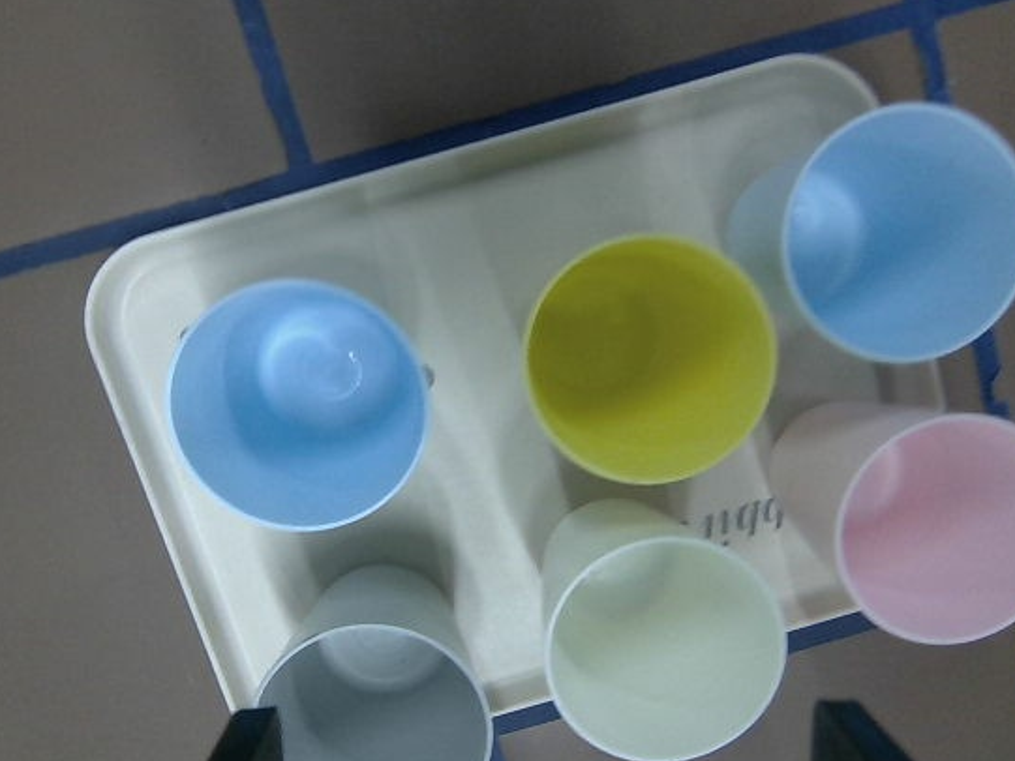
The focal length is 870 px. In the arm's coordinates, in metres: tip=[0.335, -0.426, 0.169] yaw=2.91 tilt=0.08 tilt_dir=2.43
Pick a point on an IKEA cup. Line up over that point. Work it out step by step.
IKEA cup: at (939, 512)
Going straight down, the gripper lands at: (481, 501)
Gap right in the image ≈ 0.151 m
Gap up in the image ≈ 0.001 m
Image right, in the arm's axes = (cos(yaw), sin(yaw)) = (cos(2.91), sin(2.91)) = (-0.973, 0.230)
Image up, in the arm's axes = (-sin(yaw), cos(yaw)) = (-0.230, -0.973)
Move = gap right × image right + gap up × image up = 0.151 × (-0.973, 0.230) + 0.001 × (-0.230, -0.973) = (-0.147, 0.034) m
Target = tip + move = (0.335, -0.426) + (-0.147, 0.034) = (0.188, -0.392) m
Distance to move = √((-0.147)² + 0.034²) = 0.151 m
Lined up before moving (within 0.02 m)? 0.151 ≥ 0.02, so no
